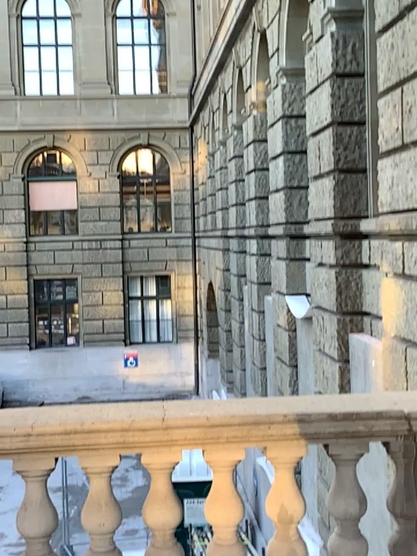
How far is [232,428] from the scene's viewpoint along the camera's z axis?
3.41 metres

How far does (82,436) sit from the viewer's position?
11.1ft

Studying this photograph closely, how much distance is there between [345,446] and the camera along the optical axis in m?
3.48

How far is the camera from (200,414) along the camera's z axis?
338 centimetres

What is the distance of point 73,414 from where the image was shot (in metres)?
3.39

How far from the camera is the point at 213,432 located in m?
3.40
